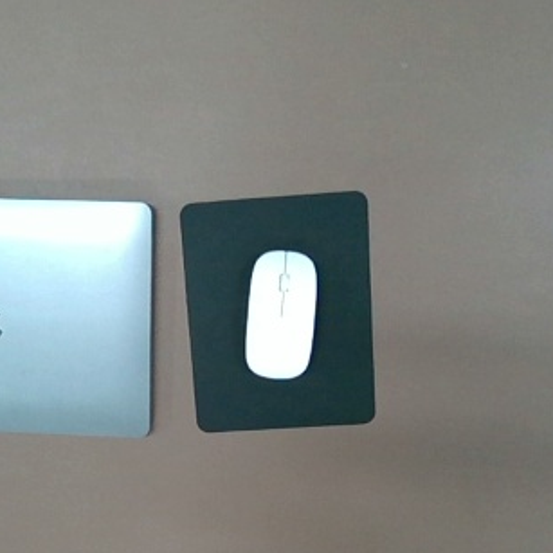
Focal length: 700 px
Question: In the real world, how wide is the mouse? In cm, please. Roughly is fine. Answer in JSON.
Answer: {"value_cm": 6}

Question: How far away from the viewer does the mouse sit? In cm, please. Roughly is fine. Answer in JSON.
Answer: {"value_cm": 61}

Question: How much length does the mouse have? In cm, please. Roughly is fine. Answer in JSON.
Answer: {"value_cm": 11}

